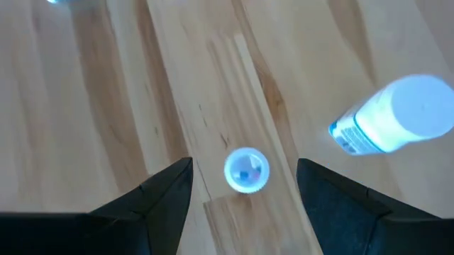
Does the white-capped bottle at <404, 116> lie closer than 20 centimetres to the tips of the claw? yes
